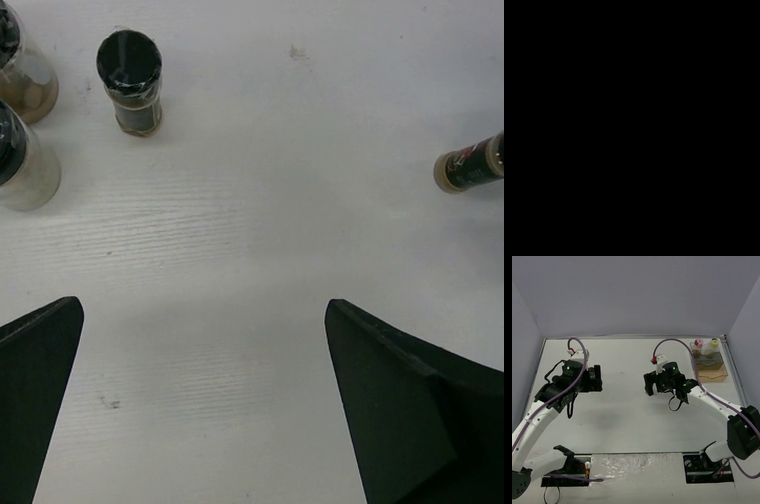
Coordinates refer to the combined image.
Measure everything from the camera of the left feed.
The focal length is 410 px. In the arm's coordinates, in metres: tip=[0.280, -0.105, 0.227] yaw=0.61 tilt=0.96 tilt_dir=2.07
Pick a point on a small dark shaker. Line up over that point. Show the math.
Small dark shaker: pixel (130, 83)
Where the gripper would land: (176, 294)
Gap right in the image ≈ -0.036 m
Gap up in the image ≈ 0.134 m
Image right, in the arm's axes = (cos(yaw), sin(yaw)) = (cos(0.61), sin(0.61)) = (0.820, 0.573)
Image up, in the arm's axes = (-sin(yaw), cos(yaw)) = (-0.573, 0.820)
Move = gap right × image right + gap up × image up = -0.036 × (0.820, 0.573) + 0.134 × (-0.573, 0.820) = (-0.106, 0.089) m
New position = tip + move = (0.280, -0.105) + (-0.106, 0.089) = (0.174, -0.016) m
Distance to move = √((-0.106)² + 0.089²) = 0.138 m
Lined up to begin with (within 0.02 m)? 0.138 ≥ 0.02, so no
